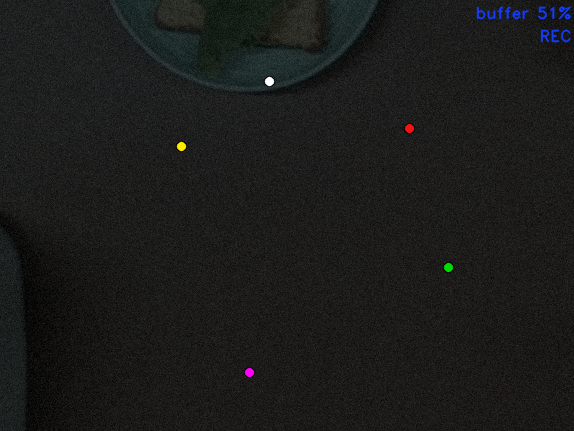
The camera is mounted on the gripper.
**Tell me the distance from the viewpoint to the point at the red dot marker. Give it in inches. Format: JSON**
{"result_in": 22}

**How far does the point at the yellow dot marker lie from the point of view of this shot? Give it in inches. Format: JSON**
{"result_in": 24}

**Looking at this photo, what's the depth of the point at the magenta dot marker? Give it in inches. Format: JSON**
{"result_in": 24}

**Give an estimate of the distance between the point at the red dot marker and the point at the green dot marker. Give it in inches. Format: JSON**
{"result_in": 4}

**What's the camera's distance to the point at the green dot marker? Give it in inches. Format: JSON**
{"result_in": 23}

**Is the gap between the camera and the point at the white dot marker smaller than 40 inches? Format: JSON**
{"result": true}

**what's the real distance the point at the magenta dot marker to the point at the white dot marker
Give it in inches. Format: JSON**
{"result_in": 9}

